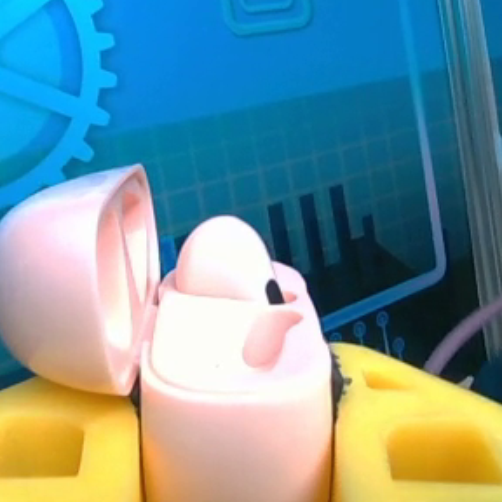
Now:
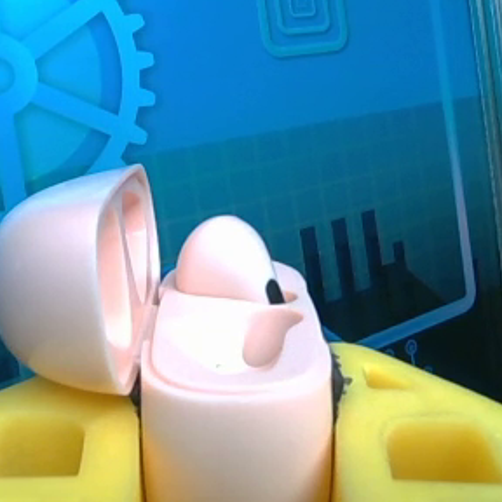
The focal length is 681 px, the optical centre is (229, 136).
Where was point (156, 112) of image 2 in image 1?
[117, 93]
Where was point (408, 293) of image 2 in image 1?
[378, 266]
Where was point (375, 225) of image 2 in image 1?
[344, 200]
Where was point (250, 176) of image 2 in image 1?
[215, 155]
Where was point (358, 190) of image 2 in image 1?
[325, 166]
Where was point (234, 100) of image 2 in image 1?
[197, 79]
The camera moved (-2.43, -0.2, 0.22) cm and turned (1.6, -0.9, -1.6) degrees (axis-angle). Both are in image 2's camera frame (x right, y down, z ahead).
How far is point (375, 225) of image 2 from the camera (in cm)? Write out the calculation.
Match in image 1: (344, 200)
Lens distortion: small
With the camera's turn undone = (344, 200) rotated by (-1.6, 0.9, 1.6) degrees = (353, 223)
Parallax in x = 353 - 375 = -22 px
Pixels from centre = 353 - 229 = 124 px
Depth = (focal length * move right - pixels from centre * move ahead) / parallax = (681 * (-2.43) - 124 * 0.22) / (-22) = (-1654.83 - 27.28) / (-22) = -1682.11 / (-22) = 76.5 cm
